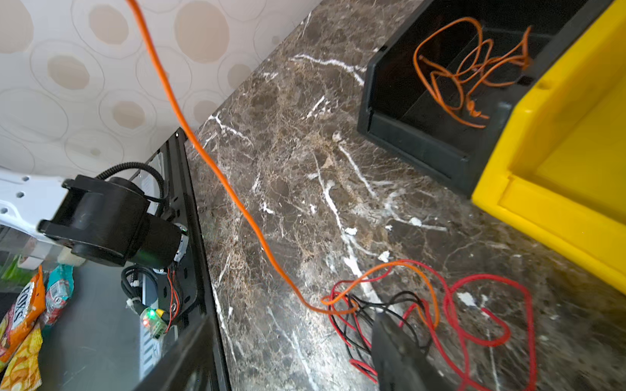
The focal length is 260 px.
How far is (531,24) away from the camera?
0.246m

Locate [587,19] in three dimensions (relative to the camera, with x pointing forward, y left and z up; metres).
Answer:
(0.156, -0.157, 0.096)

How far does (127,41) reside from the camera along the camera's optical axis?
432mm

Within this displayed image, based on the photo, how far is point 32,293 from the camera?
465 millimetres

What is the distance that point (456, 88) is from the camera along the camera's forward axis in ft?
0.872

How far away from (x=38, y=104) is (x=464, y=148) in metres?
0.678

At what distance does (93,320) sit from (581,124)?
64.6cm

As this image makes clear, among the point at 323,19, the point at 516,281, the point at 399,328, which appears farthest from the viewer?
the point at 323,19

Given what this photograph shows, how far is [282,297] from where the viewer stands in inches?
10.48

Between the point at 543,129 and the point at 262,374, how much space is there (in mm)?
280

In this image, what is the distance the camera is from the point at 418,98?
0.282 m

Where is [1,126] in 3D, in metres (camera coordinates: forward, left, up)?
(0.417, 0.571, 0.119)

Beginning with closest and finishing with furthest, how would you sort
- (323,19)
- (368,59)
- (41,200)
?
(41,200) < (368,59) < (323,19)

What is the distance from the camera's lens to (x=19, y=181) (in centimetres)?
24.4

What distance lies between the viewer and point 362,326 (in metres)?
0.220

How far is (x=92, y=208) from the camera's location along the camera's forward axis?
256mm

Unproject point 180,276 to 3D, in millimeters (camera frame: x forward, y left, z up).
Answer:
(339, 180, -102)

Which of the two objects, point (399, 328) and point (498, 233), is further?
point (498, 233)

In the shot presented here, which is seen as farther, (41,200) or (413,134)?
(41,200)

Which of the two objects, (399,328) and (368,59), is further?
(368,59)

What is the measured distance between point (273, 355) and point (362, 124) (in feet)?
0.737

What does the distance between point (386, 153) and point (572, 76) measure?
0.144 m

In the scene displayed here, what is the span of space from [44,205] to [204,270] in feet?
0.595
